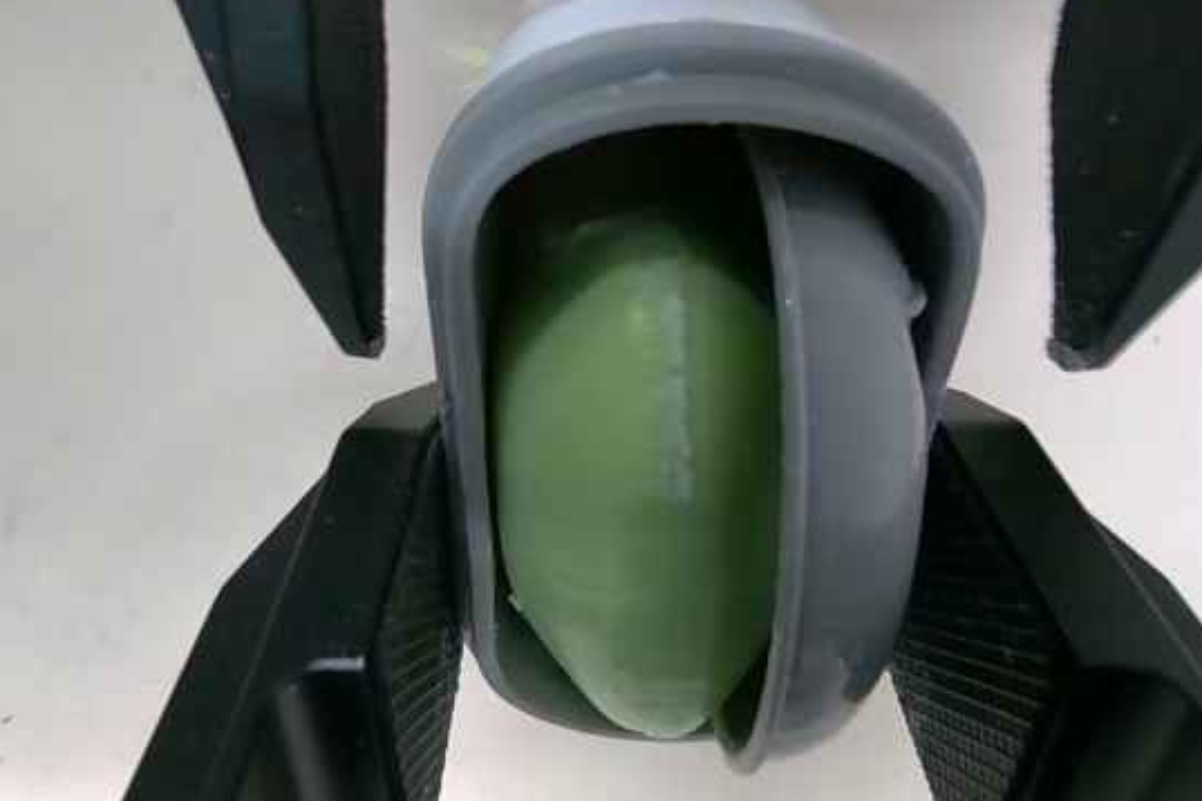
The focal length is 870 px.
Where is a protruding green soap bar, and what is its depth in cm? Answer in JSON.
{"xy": [641, 468], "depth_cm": 5.9}
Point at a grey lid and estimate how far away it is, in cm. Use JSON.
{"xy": [840, 426], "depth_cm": 5.7}
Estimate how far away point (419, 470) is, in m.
0.07
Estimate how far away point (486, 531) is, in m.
0.07
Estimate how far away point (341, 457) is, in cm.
7.0
